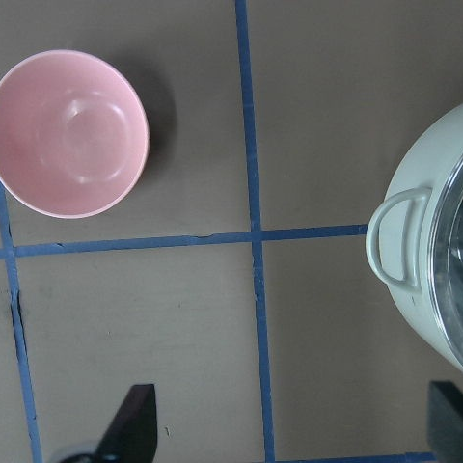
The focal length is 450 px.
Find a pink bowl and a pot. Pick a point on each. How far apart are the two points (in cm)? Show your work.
Pink bowl: at (66, 132), depth: about 40.9 cm
Pot: at (462, 240), depth: about 38.5 cm
Gap in the image plane: about 36.6 cm
Depth gap = 40.9 - 38.5 = 2.4 cm
Total distance = sqrt(gap in the image plane^2 + depth gap^2) = sqrt(36.6^2 + 2.4^2) = 36.7 cm
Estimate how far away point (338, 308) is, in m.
0.432
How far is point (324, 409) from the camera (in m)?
0.445
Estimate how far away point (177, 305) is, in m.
0.435
